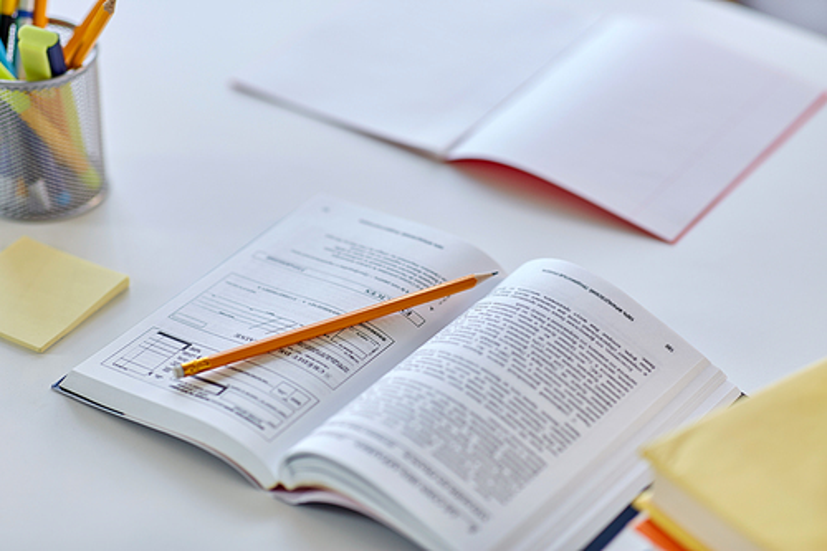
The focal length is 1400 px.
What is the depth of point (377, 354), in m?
0.71
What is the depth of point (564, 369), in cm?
67.8
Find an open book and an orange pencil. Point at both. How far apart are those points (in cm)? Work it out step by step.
Open book: pixel (414, 381), depth ~ 66.1 cm
Orange pencil: pixel (329, 325), depth ~ 71.4 cm
Difference across the image ~ 4.9 cm
Depth difference = 71.4 - 66.1 = 5.3 cm
Distance = sqrt(difference across the image**2 + depth difference**2) = sqrt(4.9**2 + 5.3**2) = 7.2 cm
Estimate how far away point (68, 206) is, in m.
0.83
